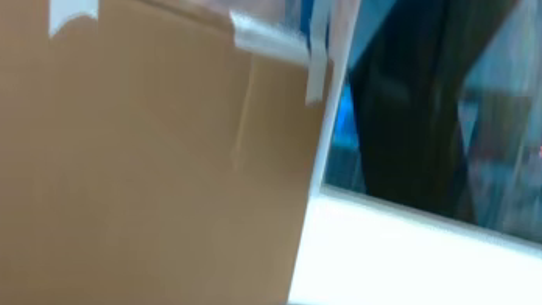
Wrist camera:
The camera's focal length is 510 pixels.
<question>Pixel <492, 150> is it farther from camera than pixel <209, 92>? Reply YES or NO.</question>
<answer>YES</answer>
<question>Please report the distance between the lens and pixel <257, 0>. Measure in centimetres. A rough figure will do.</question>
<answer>about 71 cm</answer>
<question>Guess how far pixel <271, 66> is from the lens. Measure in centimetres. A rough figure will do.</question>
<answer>about 76 cm</answer>
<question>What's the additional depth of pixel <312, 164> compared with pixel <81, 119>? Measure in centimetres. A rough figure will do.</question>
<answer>about 36 cm</answer>
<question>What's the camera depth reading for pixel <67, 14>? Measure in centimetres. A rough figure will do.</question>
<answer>about 51 cm</answer>
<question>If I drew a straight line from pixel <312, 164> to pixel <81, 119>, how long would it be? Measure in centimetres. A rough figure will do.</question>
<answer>about 45 cm</answer>
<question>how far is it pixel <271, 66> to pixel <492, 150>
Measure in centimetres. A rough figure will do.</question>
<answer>about 38 cm</answer>
